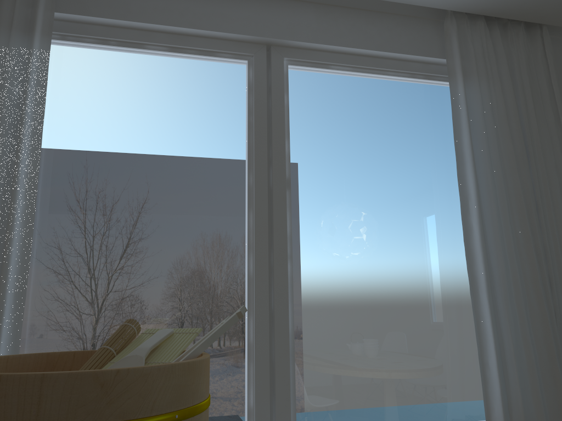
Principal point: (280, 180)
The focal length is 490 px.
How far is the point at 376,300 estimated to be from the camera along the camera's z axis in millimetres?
2289

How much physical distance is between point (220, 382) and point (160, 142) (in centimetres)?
108

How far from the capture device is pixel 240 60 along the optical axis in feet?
7.97

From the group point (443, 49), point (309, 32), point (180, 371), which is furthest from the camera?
point (443, 49)

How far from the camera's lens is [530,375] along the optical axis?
2.15 meters

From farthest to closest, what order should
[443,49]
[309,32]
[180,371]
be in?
[443,49] → [309,32] → [180,371]

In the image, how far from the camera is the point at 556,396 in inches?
84.2

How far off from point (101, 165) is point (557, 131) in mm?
2348

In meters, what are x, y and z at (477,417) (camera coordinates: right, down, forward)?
(0.91, 1.11, 2.26)

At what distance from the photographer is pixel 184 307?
6.80ft

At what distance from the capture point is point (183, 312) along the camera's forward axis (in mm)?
2066

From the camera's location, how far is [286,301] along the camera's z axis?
7.06 feet

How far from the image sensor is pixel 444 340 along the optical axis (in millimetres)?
2320

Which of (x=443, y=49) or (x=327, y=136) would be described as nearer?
(x=327, y=136)

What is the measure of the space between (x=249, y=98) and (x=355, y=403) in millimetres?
1487

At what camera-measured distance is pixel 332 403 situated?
212 centimetres

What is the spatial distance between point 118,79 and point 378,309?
1.63 m

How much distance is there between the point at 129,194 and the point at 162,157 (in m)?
0.23

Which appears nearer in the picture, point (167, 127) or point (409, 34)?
point (167, 127)

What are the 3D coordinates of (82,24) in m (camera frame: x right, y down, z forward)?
(-0.92, -0.72, 2.26)

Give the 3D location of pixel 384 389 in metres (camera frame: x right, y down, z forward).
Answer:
(0.47, 0.95, 2.19)

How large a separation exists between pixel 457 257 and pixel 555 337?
1.78 ft
